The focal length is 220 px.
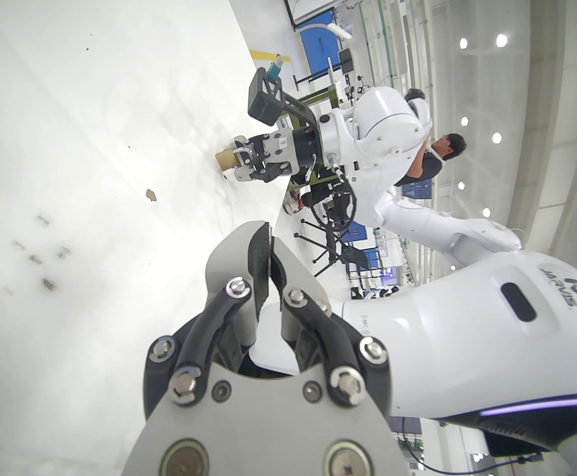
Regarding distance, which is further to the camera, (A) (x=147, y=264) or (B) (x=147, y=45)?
(B) (x=147, y=45)

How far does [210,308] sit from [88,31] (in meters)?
0.303

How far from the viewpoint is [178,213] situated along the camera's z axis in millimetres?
268

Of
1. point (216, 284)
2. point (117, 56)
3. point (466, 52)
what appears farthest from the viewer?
point (466, 52)

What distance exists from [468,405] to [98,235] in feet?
1.634

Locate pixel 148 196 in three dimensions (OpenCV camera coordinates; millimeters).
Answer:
(-136, -48, 232)

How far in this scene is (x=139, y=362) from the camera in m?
0.193

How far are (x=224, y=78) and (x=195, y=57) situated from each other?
0.085 metres

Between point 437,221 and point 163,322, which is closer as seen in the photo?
point 163,322

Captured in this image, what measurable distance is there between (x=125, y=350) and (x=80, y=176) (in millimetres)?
155

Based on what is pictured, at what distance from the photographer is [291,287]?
0.307 ft

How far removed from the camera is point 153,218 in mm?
233

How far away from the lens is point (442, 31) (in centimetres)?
365.8

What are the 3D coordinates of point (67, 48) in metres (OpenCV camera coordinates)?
(-0.185, -0.174, 0.169)

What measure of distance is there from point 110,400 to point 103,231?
141 millimetres

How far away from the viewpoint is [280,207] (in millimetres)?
594

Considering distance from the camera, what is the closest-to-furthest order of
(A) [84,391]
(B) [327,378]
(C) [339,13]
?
(B) [327,378] < (A) [84,391] < (C) [339,13]

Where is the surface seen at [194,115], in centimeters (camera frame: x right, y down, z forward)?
(-12.1, -19.1, 32.4)

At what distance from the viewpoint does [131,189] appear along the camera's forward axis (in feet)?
0.706

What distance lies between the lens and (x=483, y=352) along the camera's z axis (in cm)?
27.5

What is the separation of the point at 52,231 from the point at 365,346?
214 mm

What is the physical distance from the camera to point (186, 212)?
28.0 centimetres

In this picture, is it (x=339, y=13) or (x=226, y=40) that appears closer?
(x=226, y=40)
